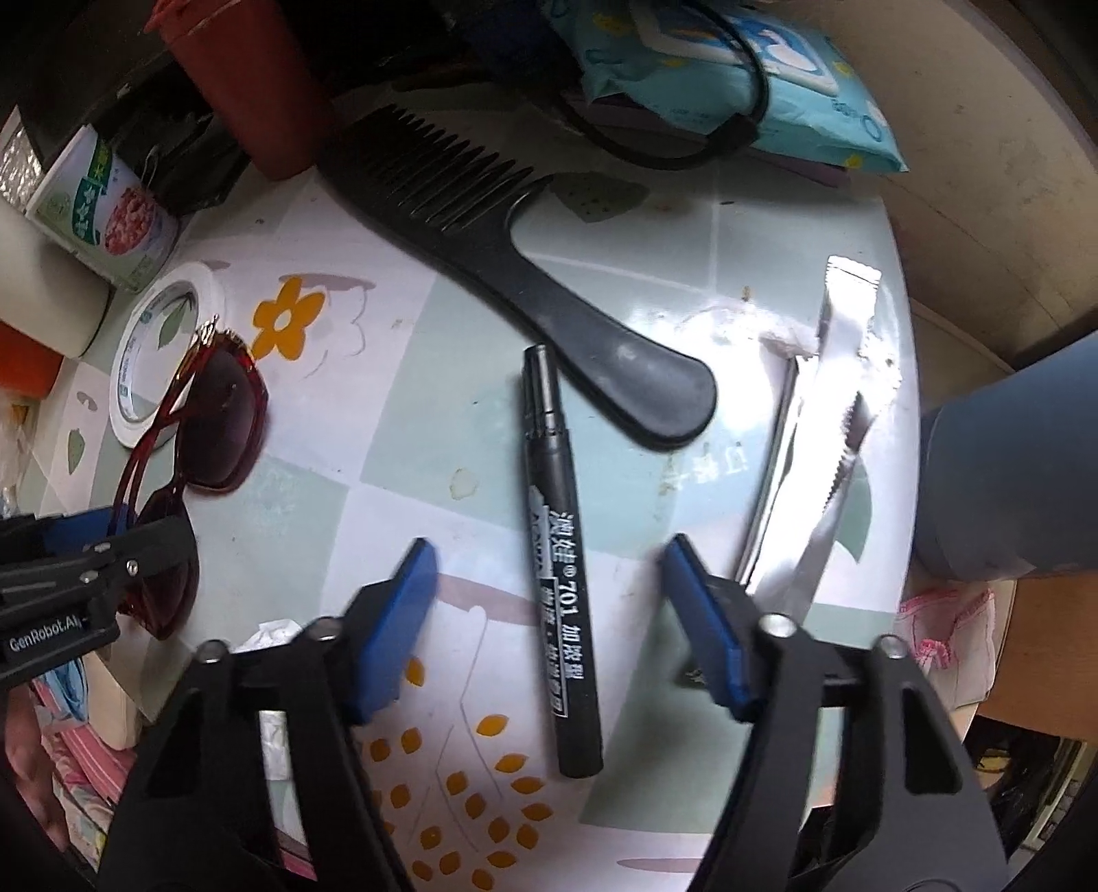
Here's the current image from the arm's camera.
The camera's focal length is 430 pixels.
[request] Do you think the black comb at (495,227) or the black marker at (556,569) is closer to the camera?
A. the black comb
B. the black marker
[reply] B
